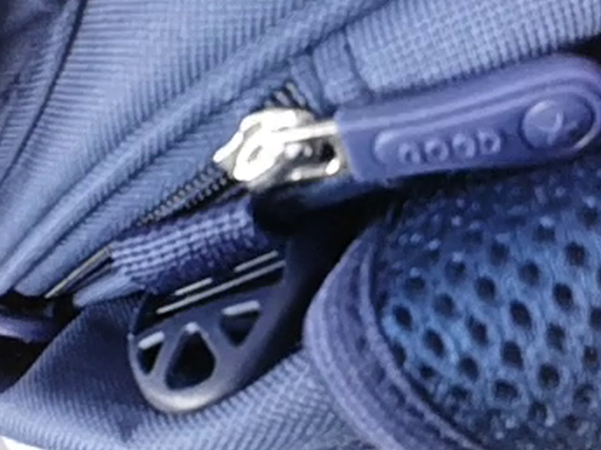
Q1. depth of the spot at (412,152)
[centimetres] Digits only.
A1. 6.2

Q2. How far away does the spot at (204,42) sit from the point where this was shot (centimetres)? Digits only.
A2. 6.7

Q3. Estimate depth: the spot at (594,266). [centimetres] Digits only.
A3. 5.5

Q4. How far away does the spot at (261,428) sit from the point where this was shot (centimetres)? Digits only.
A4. 6.9

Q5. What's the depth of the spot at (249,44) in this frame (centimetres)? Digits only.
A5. 6.6

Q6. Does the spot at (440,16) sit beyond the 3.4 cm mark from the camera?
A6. yep

